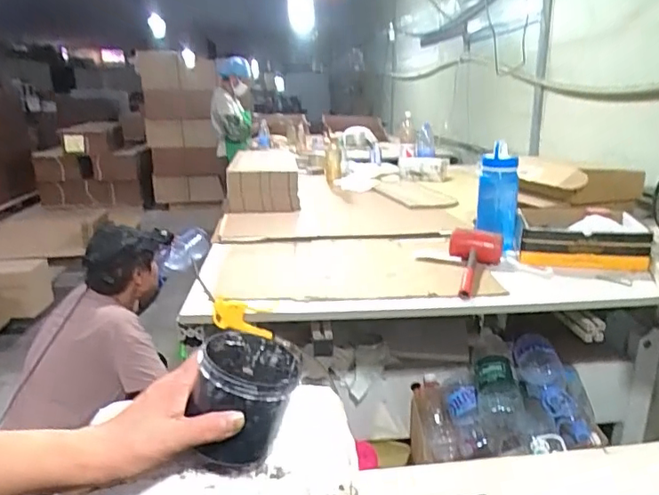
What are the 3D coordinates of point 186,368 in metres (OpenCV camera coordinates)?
(-0.114, 0.096, 0.429)

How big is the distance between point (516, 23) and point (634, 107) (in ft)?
2.925

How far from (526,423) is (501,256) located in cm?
40.5

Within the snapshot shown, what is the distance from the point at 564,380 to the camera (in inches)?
51.14

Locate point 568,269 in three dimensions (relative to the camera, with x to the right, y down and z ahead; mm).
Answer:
(587, 54, 1271)

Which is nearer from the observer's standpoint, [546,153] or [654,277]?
[654,277]

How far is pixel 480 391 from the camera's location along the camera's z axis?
1.311 metres

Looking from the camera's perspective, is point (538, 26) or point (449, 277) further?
point (538, 26)

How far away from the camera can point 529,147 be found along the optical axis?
2.276 metres

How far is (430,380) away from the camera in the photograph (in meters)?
1.473

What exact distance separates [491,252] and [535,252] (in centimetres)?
11.5

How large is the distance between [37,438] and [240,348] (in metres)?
0.160

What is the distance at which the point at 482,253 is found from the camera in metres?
1.320

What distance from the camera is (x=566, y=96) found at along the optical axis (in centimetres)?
196.8

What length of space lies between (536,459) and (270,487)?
1.030ft

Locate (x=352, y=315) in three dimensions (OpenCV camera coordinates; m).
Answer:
(0.049, 0.141, 1.096)

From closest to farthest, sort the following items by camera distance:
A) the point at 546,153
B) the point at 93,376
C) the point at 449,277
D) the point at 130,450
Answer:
the point at 130,450 → the point at 449,277 → the point at 93,376 → the point at 546,153

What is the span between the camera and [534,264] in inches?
51.18

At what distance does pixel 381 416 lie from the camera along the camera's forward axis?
1477 millimetres

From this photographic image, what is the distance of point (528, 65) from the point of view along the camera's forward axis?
7.908ft

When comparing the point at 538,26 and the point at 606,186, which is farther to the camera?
the point at 538,26

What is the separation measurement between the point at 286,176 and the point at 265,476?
157.9 centimetres

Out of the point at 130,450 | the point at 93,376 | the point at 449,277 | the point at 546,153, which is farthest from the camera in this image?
the point at 546,153
